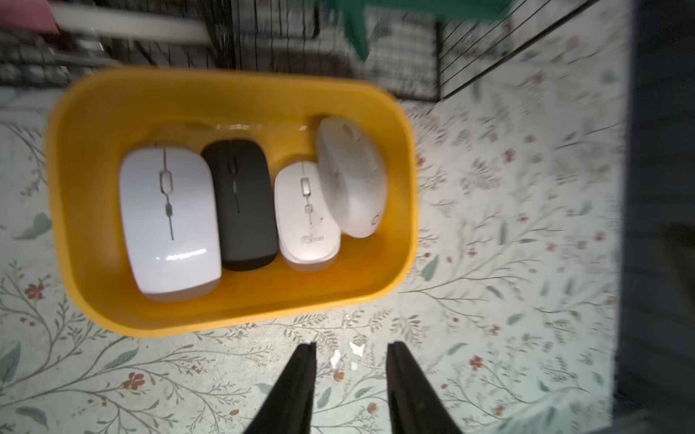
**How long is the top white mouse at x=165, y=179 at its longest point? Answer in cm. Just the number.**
11

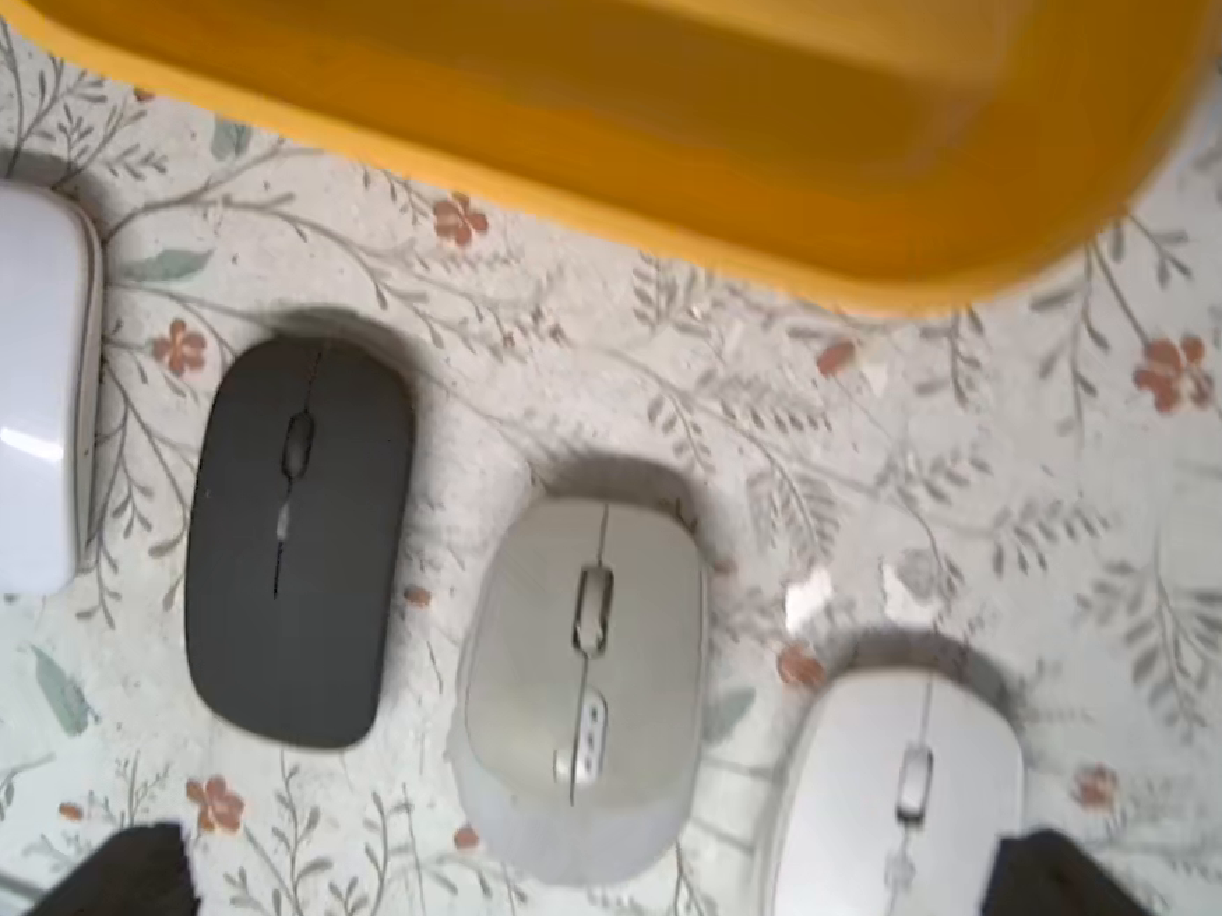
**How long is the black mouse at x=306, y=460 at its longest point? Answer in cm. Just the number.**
11

